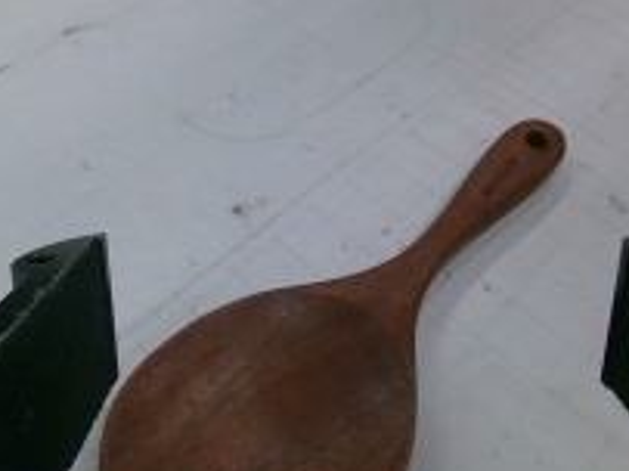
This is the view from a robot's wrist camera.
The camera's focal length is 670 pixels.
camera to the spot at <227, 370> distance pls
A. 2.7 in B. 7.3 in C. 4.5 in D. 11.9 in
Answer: B
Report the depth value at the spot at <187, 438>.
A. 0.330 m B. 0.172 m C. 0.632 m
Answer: B
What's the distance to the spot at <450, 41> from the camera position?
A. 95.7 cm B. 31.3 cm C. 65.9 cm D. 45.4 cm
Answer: B
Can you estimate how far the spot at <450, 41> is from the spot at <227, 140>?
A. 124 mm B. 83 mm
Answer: A
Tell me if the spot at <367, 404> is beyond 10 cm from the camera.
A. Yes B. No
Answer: A
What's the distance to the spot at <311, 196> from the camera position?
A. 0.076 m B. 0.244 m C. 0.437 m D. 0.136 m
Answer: B
